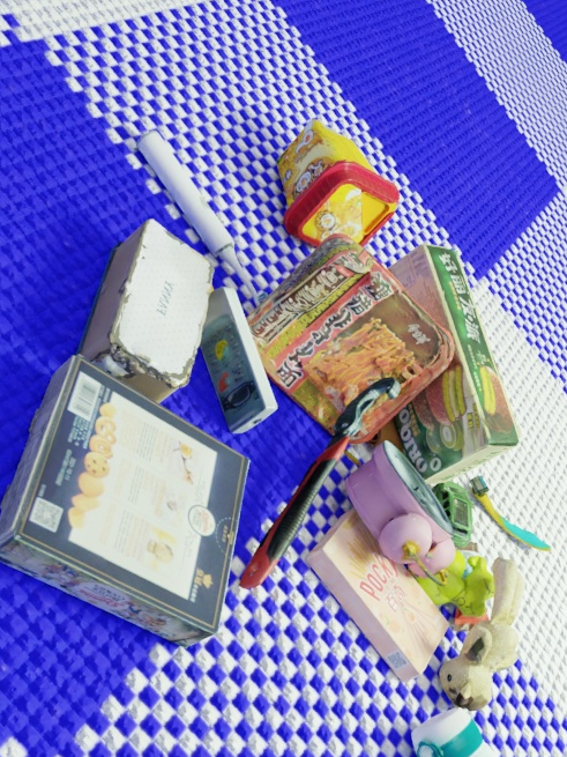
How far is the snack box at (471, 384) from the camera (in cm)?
115.3
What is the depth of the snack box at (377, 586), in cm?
103.2
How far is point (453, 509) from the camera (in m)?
1.15
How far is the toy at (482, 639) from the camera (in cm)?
106.2
